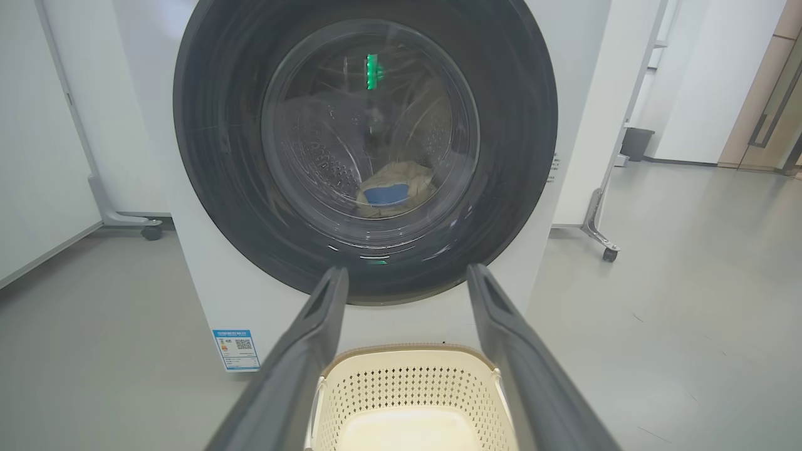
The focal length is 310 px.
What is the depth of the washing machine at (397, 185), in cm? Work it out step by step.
Real size ≈ 56.6 cm
Edge pixels: (165, 185), (561, 185)
Size in pixels = 561 - 165 = 396 px
Depth = focal length · real size / size in pixels = 310 · 56.6 / 396 = 44.3 cm
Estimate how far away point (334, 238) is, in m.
0.466
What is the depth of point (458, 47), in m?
0.358
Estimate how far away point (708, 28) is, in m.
2.255
